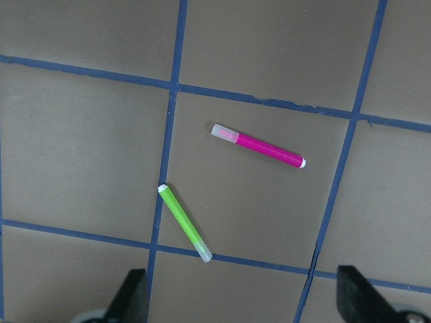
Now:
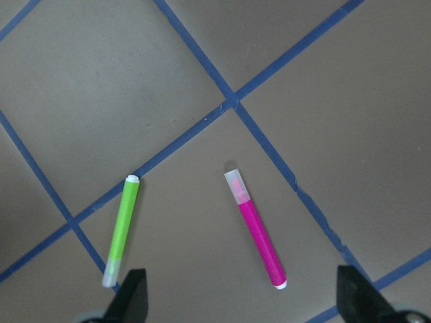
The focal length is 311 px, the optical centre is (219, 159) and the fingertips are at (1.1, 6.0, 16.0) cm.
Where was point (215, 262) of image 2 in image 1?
[255, 187]
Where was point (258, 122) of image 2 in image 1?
[201, 85]
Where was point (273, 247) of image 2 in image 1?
[278, 147]
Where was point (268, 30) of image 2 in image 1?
[154, 25]
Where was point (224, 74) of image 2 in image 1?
[154, 76]
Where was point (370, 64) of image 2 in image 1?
out of view
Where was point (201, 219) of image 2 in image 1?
[223, 172]
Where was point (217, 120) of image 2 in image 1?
[176, 106]
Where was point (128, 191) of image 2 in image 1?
[167, 197]
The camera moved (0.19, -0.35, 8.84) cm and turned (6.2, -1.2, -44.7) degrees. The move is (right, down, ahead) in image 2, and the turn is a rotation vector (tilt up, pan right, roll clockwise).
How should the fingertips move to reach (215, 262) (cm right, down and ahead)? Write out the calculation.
In image 1: (255, 187)
Lens distortion: small
Corrected for the turn = (255, 187) rotated by (-6.2, 1.2, 44.7) degrees = (218, 238)
Parallax in y = 238 − 262 = -24 px
Pixels from centre = 238 − 159 = 79 px
Depth = (focal length × move down − pixels from centre × move ahead) ÷ parallax = (311 × (-0.35) − 79 × 8.84) ÷ (-24) = (-108.85 − 698.36) ÷ (-24) = -807.21 ÷ (-24) = 33.6 cm
Right of the camera = (x − centre x) × depth ÷ focal length = (215 − 219) × 33.6 ÷ 311 = -0.4 cm
Down from the camera = (y − centre y) × depth ÷ focal length = (262 − 159) × 33.6 ÷ 311 = 11.1 cm
From the fingertips = (right, down, depth) − fingertips = (-0.4, 11.1, 33.6) − (1.1, 6.0, 16.0) = (-1.5, 5.1, 17.6) cm
If I closed now, would that point be between the fingertips? no
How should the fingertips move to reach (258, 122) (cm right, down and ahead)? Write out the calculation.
In image 1: (201, 85)
Lens distortion: small
Corrected for the turn = (201, 85) rotated by (-6.2, 1.2, 44.7) degrees = (251, 127)
Parallax in x = 251 − 258 = -7 px, too small to triangulate
Estimated depth ≈ 32.4 cm
Right of the camera = (x − centre x) × depth ÷ focal length = (258 − 219) × 32.4 ÷ 311 = 4.1 cm
Down from the camera = (y − centre y) × depth ÷ focal length = (122 − 159) × 32.4 ÷ 311 = -3.9 cm
From the fingertips = (right, down, depth) − fingertips = (4.1, -3.9, 32.4) − (1.1, 6.0, 16.0) = (3.0, -9.9, 16.4) cm
If I closed now, would that point be between the fingertips? no
